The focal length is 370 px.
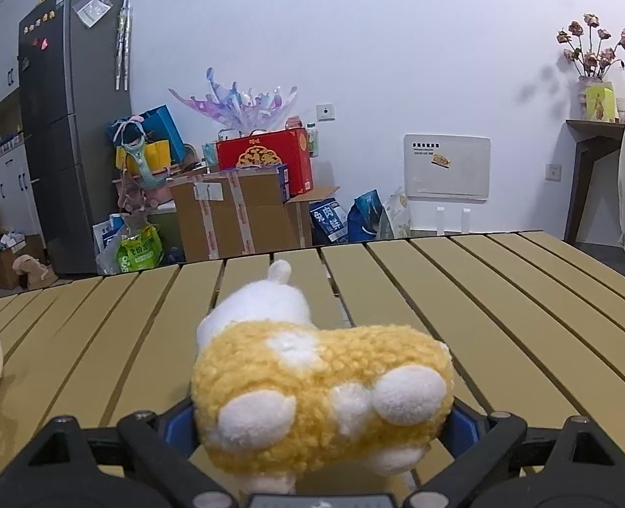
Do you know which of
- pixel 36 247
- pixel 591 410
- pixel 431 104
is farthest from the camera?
pixel 36 247

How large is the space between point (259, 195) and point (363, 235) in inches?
22.09

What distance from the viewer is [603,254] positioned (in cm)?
157.5

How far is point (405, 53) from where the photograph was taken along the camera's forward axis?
64.48 inches

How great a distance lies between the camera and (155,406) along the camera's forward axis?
0.209 metres

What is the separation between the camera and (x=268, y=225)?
1.452 meters

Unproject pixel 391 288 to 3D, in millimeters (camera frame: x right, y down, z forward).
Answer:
(75, 32, 345)

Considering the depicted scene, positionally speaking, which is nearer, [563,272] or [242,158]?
[563,272]

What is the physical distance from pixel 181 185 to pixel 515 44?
1.747 metres

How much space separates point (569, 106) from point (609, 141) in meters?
0.302

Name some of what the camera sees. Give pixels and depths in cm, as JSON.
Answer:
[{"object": "table", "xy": [520, 306], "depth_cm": 28.8}]

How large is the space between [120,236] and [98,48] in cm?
120.3

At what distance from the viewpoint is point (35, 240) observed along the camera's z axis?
7.413 feet

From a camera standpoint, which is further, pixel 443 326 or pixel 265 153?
pixel 265 153

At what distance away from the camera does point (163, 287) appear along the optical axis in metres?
0.399

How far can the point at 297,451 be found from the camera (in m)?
0.092

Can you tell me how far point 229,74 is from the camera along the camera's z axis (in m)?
1.886

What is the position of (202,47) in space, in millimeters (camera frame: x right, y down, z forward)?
(-643, -1233, 1864)
